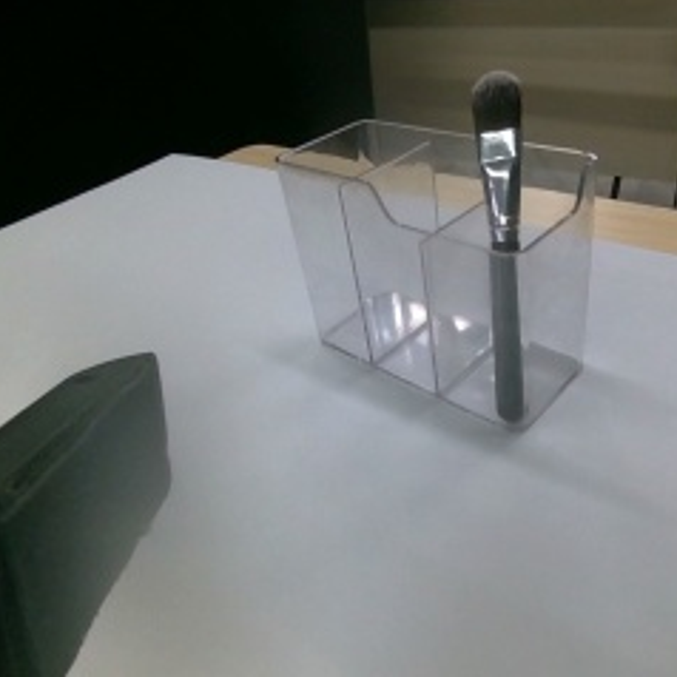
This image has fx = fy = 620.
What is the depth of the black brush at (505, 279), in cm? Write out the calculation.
True span ≈ 14.1 cm
Edge pixels: (494, 72), (514, 418)
Span in pixels = √((514 - 494)² + (418 - 72)²) = 347 px
Depth = focal length · true span / span in pixels = 620 · 14.1 / 347 = 25.2 cm
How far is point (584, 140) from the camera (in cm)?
145.5
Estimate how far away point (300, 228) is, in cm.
28.5
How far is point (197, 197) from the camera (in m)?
0.523
